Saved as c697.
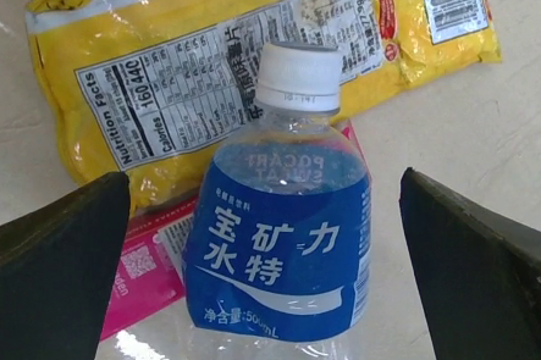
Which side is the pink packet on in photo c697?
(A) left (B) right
A
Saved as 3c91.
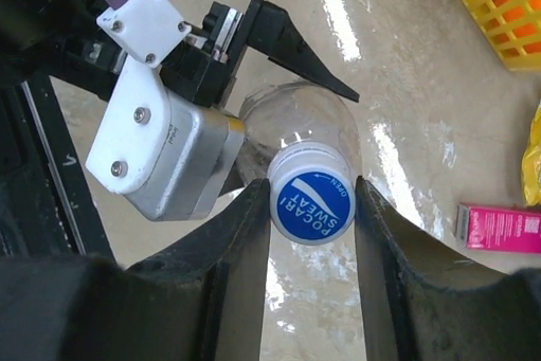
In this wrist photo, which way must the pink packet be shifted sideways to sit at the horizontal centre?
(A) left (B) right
A
